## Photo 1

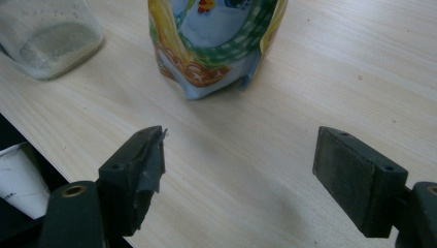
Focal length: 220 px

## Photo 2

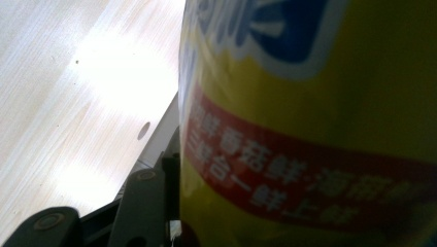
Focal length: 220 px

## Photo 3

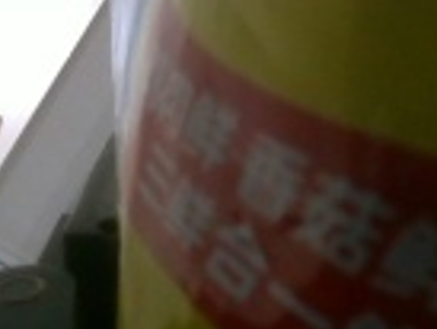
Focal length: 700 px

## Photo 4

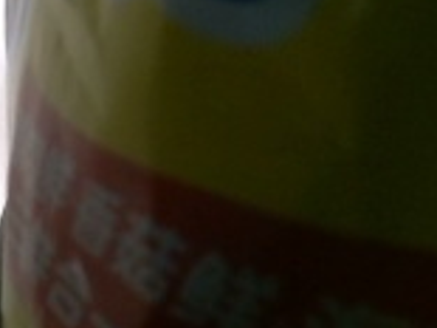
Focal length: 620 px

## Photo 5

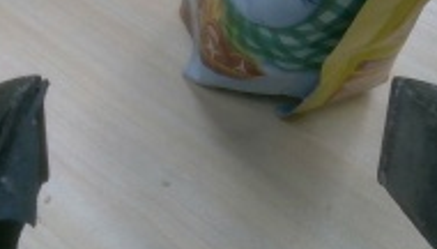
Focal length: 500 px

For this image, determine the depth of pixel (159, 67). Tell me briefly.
Looks like 19.7 centimeters.
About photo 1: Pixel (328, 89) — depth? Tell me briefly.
Looks like 16.6 centimeters.
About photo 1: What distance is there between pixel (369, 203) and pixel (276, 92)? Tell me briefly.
Best guess: 11.0 centimeters.
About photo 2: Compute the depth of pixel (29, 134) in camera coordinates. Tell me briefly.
Roughly 22.2 centimeters from the viewpoint.
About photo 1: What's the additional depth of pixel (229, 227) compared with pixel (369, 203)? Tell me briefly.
Looks like 5.4 centimeters.
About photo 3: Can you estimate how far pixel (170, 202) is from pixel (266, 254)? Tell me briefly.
The distance is about 1.1 centimeters.
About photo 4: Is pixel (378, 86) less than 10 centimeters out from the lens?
Yep
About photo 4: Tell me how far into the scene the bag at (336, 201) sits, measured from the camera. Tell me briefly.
Estimated at 5.1 centimeters.
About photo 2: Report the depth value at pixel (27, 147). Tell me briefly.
22.8 centimeters, roughly.
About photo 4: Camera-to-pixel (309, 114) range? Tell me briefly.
The depth is 5.1 centimeters.
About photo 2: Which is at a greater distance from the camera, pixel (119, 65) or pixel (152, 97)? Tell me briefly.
Pixel (152, 97) is the more distant one.
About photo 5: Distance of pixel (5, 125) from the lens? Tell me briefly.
Somewhere near 7.7 centimeters.
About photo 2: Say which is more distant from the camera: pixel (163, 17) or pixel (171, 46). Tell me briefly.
Pixel (171, 46) is deeper.
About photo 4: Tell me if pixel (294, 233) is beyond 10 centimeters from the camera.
Nope
